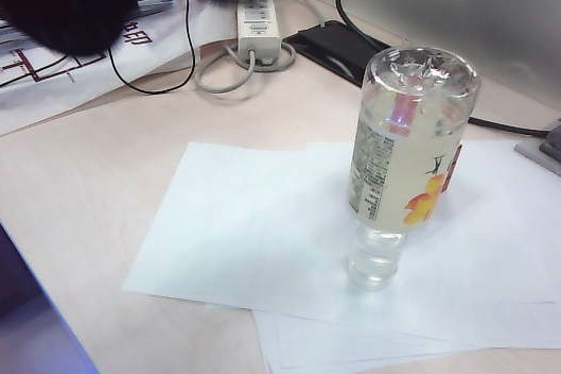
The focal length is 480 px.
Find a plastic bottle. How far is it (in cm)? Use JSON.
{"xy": [405, 152], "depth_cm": 29.1}
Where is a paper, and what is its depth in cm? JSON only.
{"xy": [256, 227], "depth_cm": 47.0}
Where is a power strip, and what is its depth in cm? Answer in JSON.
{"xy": [260, 21], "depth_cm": 67.3}
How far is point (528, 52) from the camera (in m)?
0.599
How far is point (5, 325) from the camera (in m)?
1.269
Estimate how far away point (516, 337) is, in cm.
38.7
